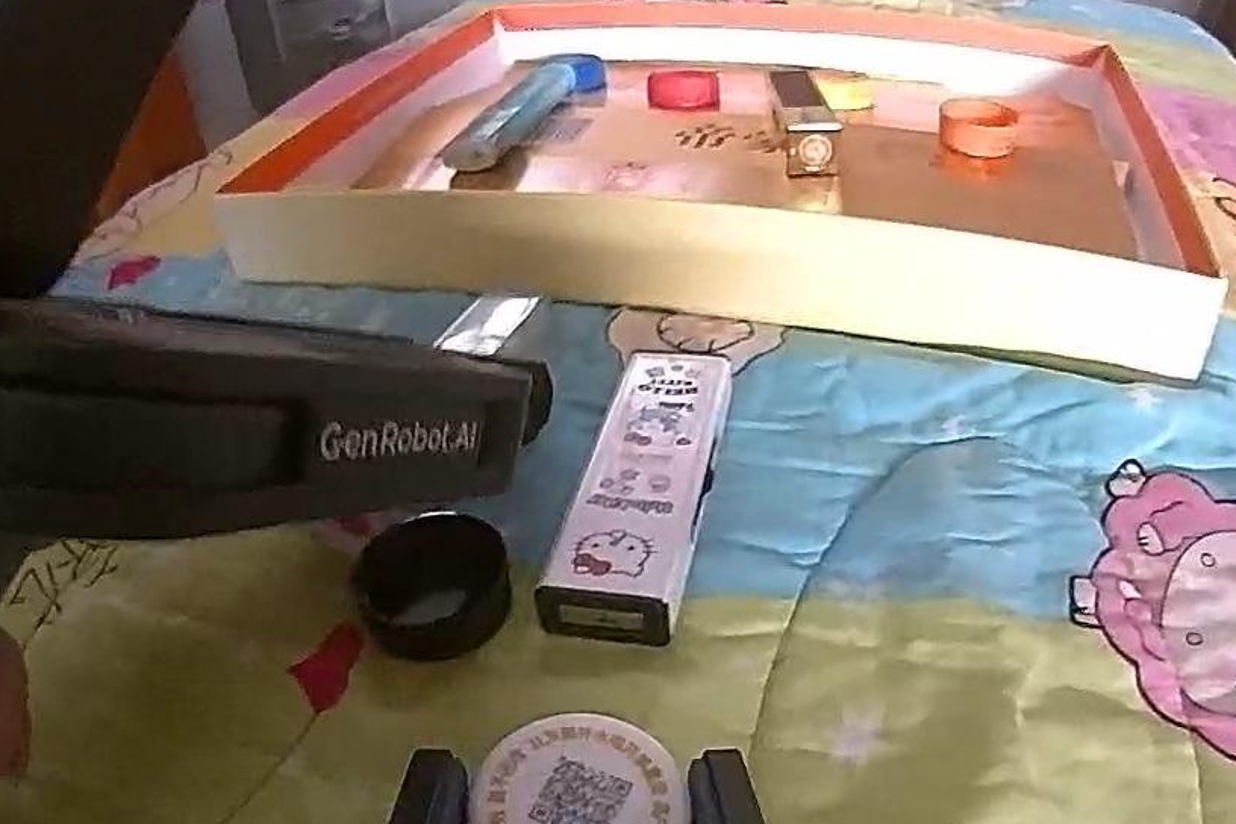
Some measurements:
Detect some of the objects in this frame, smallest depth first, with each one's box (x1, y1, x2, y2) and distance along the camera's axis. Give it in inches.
white rectangular box: [535, 353, 732, 645]; 6.7 in
black bottle cap: [350, 510, 512, 662]; 7.0 in
red bottle cap: [647, 68, 721, 112]; 13.6 in

